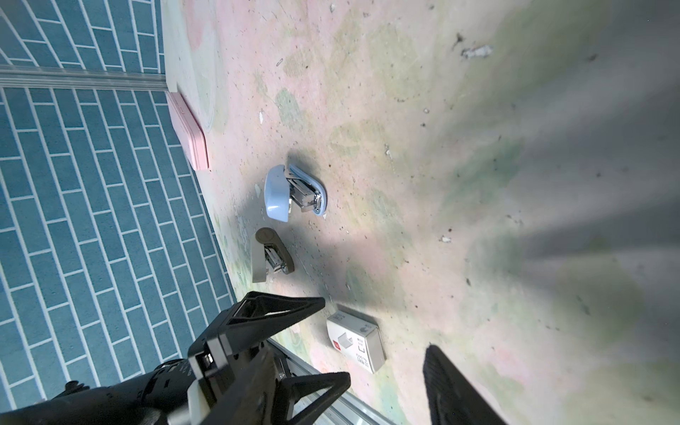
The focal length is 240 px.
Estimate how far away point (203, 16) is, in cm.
33.0
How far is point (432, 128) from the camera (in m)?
0.12
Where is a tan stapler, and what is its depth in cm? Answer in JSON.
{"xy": [270, 256], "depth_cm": 30.2}
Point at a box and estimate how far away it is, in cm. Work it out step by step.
Pixel: (355, 340)
Endpoints: (327, 318), (384, 356)
Size in the image = √((384 − 327)² + (356 − 318)²) = 69 px
True size ≈ 5.7 cm
Depth = focal length × true size / size in the image = 240 × 5.7 / 69 = 19.8 cm
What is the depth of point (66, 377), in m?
0.56
